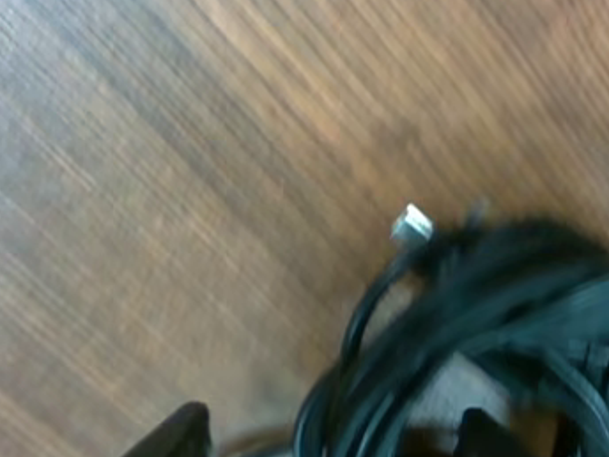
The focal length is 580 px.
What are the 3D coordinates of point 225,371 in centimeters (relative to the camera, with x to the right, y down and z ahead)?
(-1.8, 3.3, 13.6)

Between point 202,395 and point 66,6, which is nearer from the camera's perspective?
point 66,6

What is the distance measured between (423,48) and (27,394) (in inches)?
4.62

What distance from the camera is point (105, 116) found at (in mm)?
121

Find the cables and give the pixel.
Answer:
(535, 312)

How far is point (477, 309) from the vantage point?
0.376ft

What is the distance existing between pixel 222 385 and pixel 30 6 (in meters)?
0.09

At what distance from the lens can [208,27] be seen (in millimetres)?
118

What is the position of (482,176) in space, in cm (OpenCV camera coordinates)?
(4.1, -1.2, 12.9)

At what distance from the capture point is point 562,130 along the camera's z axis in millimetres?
128

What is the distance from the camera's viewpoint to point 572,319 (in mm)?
115

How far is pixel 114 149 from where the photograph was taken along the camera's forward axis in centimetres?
12.2

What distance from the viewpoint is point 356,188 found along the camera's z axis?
5.03 inches

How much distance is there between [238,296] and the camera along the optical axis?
132 mm
